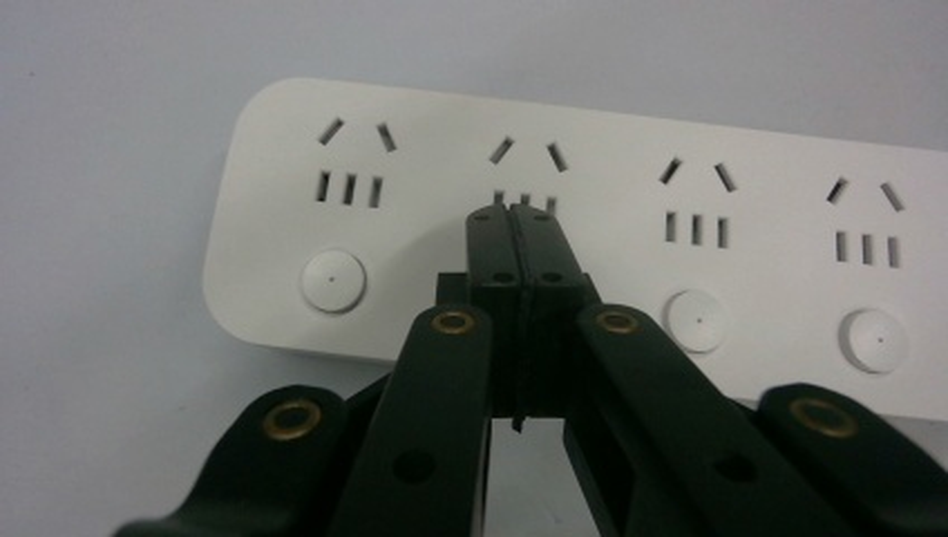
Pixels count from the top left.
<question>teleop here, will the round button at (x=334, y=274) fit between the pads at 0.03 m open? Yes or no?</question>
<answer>yes</answer>
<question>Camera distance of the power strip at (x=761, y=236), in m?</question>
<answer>Looks like 0.117 m.</answer>
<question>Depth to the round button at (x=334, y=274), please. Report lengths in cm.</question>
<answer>11.2 cm.</answer>
